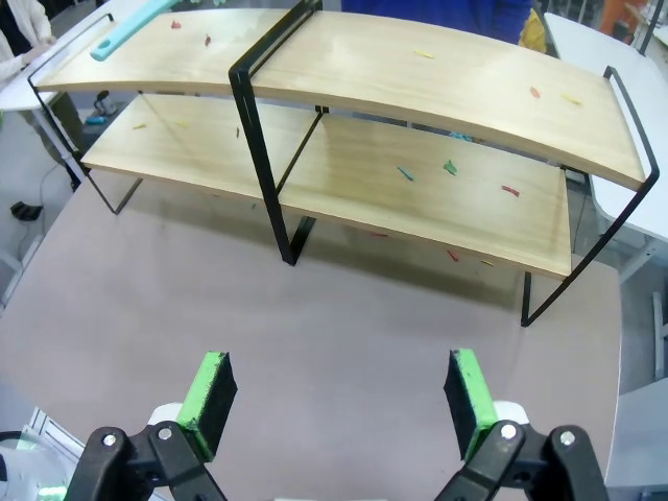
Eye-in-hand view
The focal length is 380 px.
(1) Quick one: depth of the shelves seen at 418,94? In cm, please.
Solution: 31.2 cm
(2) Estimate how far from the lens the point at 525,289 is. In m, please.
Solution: 0.580 m
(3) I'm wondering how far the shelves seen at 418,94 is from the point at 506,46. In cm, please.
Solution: 17.7 cm
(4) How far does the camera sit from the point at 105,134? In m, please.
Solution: 0.598 m
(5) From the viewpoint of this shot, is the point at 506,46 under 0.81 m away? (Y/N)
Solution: Y
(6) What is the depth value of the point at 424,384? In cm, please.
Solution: 51.5 cm
